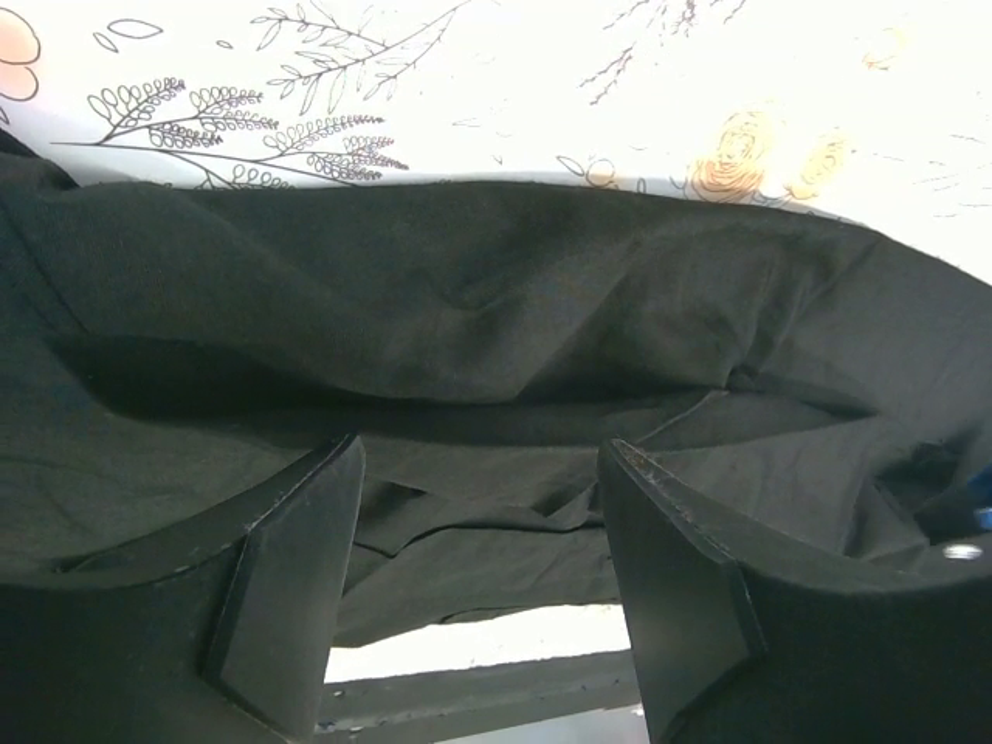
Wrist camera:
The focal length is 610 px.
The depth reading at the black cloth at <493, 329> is sixteen centimetres.
